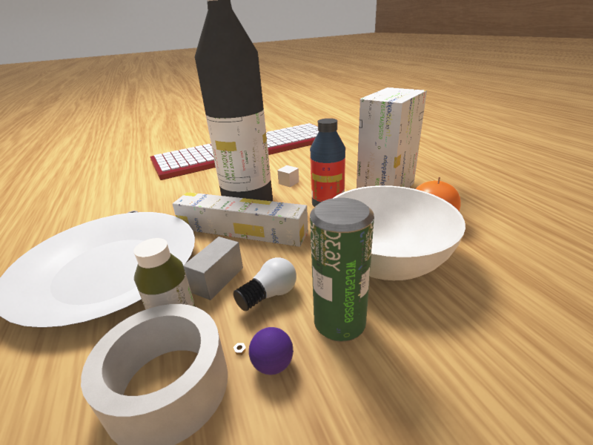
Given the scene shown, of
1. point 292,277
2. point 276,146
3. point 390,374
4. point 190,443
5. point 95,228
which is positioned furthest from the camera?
point 276,146

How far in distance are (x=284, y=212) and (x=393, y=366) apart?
9.28 inches

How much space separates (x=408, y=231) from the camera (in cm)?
45.8

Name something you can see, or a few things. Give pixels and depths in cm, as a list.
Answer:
- box (389, 137): 50.7 cm
- ball (270, 351): 28.2 cm
- plate (86, 269): 44.3 cm
- bottle (233, 104): 46.7 cm

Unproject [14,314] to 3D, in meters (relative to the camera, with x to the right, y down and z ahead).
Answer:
(-0.299, 0.097, 0.357)

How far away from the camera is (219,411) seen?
276mm

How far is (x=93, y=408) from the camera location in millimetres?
237

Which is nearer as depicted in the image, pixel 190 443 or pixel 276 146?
pixel 190 443

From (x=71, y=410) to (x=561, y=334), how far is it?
448 millimetres

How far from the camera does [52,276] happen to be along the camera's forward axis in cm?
43.4

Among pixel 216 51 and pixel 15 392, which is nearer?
pixel 15 392

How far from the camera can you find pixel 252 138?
19.69 inches

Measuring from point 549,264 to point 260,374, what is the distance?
36.5cm

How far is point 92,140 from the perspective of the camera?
3.178ft

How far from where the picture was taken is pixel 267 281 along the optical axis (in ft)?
1.183

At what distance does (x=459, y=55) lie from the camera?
2.165 metres

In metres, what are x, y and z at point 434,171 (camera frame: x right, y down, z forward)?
(0.269, -0.099, 0.656)

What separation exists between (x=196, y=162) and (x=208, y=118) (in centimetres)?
24.6
